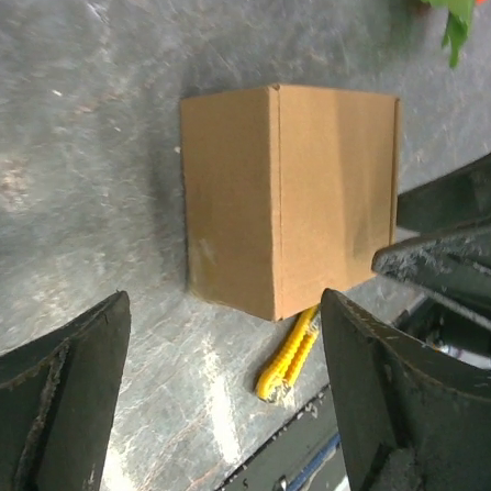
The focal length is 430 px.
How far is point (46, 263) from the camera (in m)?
0.179
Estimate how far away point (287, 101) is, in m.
0.175
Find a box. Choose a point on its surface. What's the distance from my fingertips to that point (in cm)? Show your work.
Where the fingertips would meet: pixel (224, 304), depth ~ 14.9 cm
Box: pixel (291, 165), depth ~ 18.3 cm
Ahead = object depth - fingertip depth = 18.3 - 14.9 = 3.4 cm
Right of the fingertips ~ 2.8 cm
Down from the fingertips ~ -5.5 cm
Total distance = sqrt(ahead**2 + right**2 + down**2) = sqrt(3.4**2 + 2.8**2 + (-5.5)**2) = 7.0 cm
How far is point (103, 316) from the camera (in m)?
0.120
